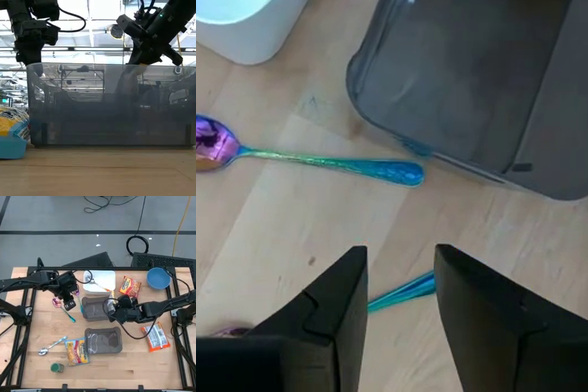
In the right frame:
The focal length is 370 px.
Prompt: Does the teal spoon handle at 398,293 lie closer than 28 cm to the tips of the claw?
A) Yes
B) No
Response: A

